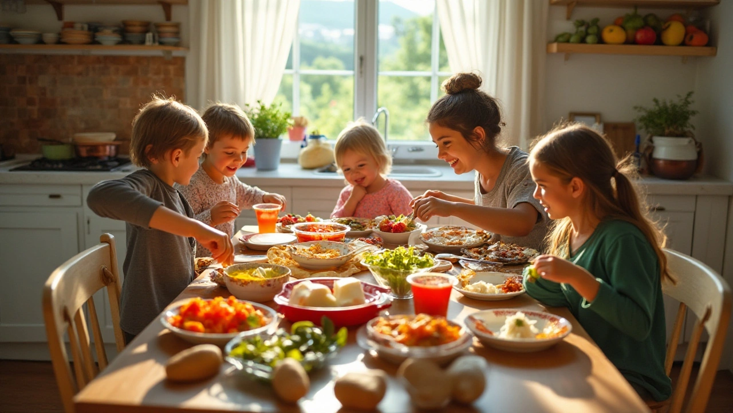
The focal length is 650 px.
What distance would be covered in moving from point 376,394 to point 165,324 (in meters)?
0.48

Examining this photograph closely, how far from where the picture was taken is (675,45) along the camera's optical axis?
357cm

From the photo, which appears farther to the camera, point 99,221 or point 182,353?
point 99,221

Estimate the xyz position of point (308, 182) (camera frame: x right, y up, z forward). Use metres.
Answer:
(-0.30, 0.13, 3.41)

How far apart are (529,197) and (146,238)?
1.19 m

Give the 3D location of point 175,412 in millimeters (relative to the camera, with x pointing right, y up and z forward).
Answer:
(-298, -321, 1009)

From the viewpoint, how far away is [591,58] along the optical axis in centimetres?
383

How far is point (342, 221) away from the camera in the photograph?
2.43 metres

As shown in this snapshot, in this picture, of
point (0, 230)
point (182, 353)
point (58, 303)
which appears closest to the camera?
point (182, 353)

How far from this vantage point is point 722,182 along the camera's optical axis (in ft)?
11.0

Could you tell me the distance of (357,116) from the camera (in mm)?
4023

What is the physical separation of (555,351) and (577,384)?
0.15 metres

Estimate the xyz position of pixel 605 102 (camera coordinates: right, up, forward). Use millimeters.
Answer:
(1424, 621, 3867)

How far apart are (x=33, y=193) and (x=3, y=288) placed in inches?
22.0

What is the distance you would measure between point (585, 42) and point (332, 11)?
150 cm

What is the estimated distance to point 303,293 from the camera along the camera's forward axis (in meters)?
1.39

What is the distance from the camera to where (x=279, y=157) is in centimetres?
372

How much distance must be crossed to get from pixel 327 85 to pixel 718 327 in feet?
9.85

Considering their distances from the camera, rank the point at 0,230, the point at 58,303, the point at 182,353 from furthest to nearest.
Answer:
the point at 0,230 → the point at 58,303 → the point at 182,353

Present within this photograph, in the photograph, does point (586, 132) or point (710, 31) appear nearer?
point (586, 132)

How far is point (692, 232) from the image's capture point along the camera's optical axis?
132 inches

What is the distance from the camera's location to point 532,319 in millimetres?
1377

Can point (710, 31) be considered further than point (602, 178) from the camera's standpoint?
Yes
